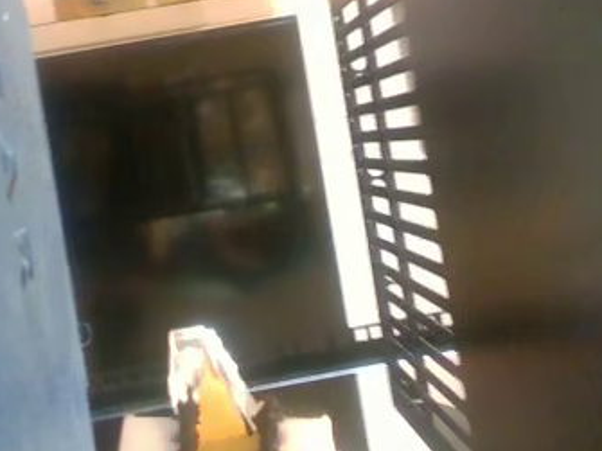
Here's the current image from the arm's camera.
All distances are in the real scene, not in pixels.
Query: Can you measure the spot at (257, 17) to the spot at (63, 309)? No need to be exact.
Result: 0.45 metres.
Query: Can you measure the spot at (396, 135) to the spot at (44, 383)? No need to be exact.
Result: 0.22 metres.
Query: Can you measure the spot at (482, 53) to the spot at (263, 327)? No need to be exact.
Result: 0.59 metres.
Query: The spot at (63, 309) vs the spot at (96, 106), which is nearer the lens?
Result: The spot at (63, 309).
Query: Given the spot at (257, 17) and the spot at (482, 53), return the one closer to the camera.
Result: The spot at (482, 53).
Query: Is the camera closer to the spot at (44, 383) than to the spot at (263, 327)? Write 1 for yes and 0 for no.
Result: 1
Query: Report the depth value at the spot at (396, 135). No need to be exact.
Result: 0.50 metres.
